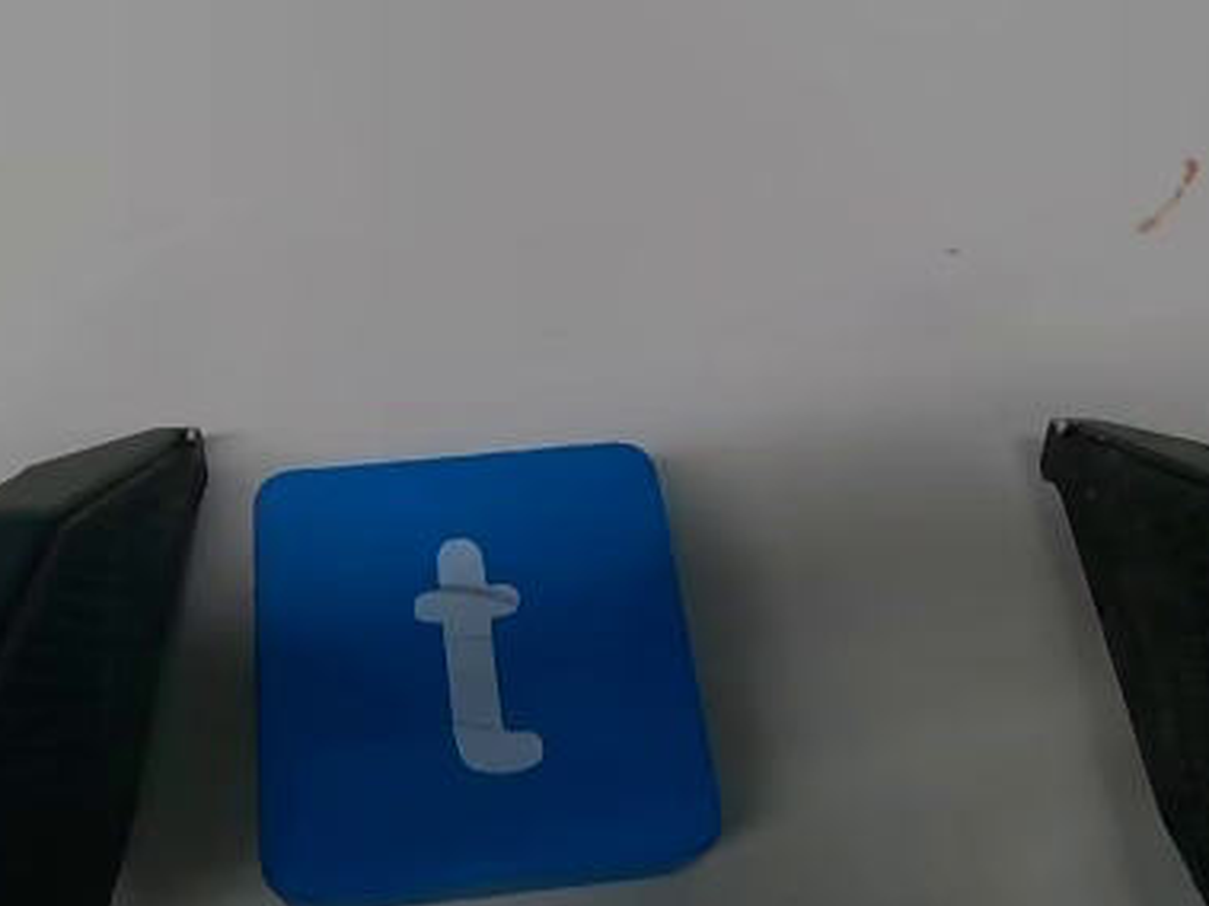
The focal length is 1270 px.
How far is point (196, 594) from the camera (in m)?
0.104
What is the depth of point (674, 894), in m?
0.092
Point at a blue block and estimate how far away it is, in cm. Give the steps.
Pixel: (476, 700)
Opposite edges: (457, 457), (495, 892)
Apparent span = √((495 - 457)² + (892 - 457)²) = 437 px
Real span ≈ 3.1 cm
Distance = focal length · real span / apparent span = 1270 · 3.1 / 437 = 9.0 cm
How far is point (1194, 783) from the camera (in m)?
0.081
